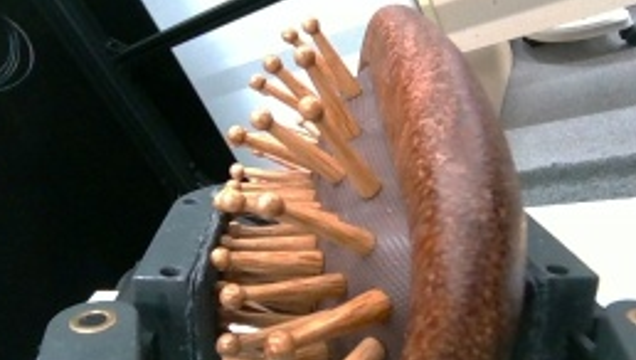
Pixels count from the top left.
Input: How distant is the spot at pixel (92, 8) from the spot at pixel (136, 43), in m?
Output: 0.14
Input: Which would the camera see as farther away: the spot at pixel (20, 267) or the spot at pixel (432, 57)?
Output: spot at pixel (20, 267)
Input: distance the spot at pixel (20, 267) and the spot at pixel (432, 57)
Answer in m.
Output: 1.42
